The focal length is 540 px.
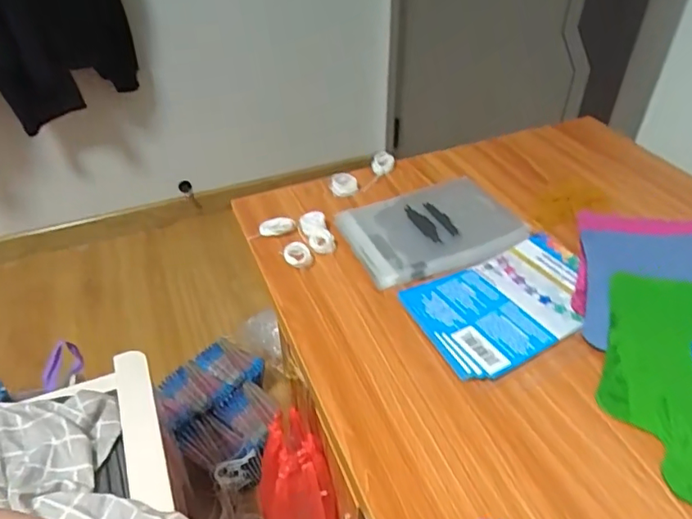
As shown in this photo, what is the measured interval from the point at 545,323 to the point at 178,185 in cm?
167.1

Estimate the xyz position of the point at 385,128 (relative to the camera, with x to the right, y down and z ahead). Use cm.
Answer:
(15.6, -51.6, 212.1)

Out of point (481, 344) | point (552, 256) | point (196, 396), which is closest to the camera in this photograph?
point (481, 344)

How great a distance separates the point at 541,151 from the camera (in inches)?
31.05

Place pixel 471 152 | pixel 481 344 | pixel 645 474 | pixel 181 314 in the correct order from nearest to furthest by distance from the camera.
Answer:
pixel 645 474 → pixel 481 344 → pixel 471 152 → pixel 181 314

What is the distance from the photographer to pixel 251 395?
1.244m

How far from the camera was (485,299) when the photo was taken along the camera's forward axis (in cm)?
52.0

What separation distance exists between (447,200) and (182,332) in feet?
4.771

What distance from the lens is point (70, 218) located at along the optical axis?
1.780 metres

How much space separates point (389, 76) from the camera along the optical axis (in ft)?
6.219

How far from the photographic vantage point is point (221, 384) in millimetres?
1270

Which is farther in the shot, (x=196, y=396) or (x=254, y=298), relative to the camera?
(x=254, y=298)

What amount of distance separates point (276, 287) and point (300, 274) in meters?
0.039

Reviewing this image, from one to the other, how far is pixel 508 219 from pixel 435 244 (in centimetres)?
8.8

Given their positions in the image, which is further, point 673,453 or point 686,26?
point 686,26

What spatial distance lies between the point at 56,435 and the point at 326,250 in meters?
0.515

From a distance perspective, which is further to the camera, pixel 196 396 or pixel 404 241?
pixel 196 396

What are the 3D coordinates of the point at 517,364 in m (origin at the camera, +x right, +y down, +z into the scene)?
(0.148, 0.091, 0.462)

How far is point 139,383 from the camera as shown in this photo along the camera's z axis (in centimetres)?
92.8

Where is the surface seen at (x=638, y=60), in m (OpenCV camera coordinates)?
(0.531, -0.362, 0.974)

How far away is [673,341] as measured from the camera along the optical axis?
0.474 metres

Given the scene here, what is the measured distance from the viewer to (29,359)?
1776 millimetres

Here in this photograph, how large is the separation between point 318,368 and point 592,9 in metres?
0.996
